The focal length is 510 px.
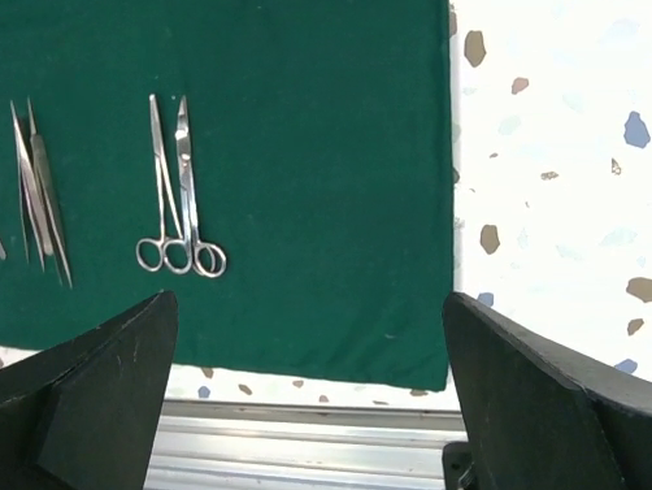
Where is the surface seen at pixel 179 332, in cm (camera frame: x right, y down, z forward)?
(-12.3, 7.3, 42.8)

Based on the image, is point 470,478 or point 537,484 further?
point 470,478

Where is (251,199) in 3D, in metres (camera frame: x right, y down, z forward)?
(-0.054, -0.033, 0.368)

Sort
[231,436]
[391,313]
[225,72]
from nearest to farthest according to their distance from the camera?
[225,72] → [391,313] → [231,436]

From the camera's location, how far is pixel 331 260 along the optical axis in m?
0.369

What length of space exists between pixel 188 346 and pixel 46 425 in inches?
14.42

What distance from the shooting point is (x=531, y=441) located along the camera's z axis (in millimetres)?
91

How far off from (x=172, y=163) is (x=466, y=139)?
208 mm

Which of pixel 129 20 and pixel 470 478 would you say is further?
pixel 470 478

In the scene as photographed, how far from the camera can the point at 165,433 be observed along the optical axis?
0.482 metres

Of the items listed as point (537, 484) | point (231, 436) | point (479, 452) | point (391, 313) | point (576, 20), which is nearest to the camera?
point (537, 484)

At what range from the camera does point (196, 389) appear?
453 mm

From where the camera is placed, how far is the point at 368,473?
429 mm

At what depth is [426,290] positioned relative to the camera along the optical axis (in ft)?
1.167

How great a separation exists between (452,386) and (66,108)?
1.185ft

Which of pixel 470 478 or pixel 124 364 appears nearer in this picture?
pixel 124 364

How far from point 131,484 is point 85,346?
0.036 metres

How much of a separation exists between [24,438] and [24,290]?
460 mm

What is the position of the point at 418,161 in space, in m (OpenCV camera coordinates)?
(0.059, -0.053, 0.329)

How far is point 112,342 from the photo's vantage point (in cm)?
10.3

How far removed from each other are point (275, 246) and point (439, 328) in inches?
5.16

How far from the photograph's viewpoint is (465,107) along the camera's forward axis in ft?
1.031

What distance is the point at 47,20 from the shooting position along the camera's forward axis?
36.6 cm
